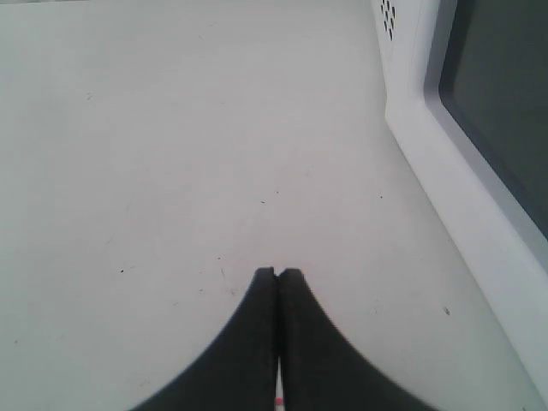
Question: distance camera pixel (144, 343)
No need to be exact. Write numbers in words.
Answer: Two hundred fifty-two millimetres.

Question: If you measured straight from pixel (443, 314) to pixel (30, 341) with a ruler, what would you get? No need to be exact. Write numbers in words.
Answer: Two hundred fifty millimetres.

Question: Please tell me the depth of pixel (288, 60) as seen from the camera. No need to be exact. Write numbers in words.
Answer: Five hundred three millimetres.

Question: Determine whether pixel (218, 16) is located at a distance greater than 300 millimetres from the camera. Reply YES or NO.
Answer: YES.

Question: What's the z-distance of pixel (30, 341) from the camera? No need to be exact. Write numbers in words.
Answer: Two hundred sixty millimetres.

Question: Is pixel (443, 314) farther from the camera than pixel (99, 67)? Reply YES or NO.
Answer: NO.

Question: What is the distance between the camera and pixel (545, 349)? No need to be exact. Write numbers in words.
Answer: Two hundred four millimetres.

Question: Can you estimate how far pixel (545, 349) is from pixel (288, 60)? No need to be exact. Write numbers in words.
Answer: Three hundred ninety-three millimetres.

